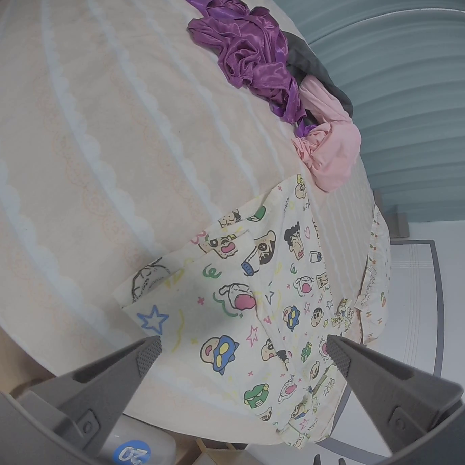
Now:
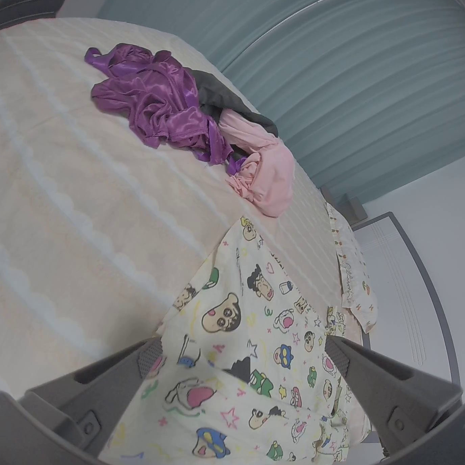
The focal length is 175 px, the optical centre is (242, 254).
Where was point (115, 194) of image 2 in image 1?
[196, 111]
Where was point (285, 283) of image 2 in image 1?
[315, 253]
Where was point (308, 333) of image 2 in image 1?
[318, 309]
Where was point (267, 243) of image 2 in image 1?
[312, 209]
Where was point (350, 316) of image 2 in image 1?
[357, 320]
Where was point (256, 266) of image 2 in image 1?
[297, 224]
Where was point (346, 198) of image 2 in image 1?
[395, 210]
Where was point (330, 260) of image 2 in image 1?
[360, 258]
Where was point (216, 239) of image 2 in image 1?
[270, 184]
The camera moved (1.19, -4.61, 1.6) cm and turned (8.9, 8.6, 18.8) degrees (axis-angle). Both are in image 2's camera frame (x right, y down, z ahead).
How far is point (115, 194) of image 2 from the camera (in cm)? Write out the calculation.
Match in image 1: (196, 111)
Lens distortion: too large to triangulate
Depth ≈ 16.2 cm
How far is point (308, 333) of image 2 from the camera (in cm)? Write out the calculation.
Match in image 1: (318, 309)
Lens distortion: too large to triangulate
Depth ≈ 34.5 cm
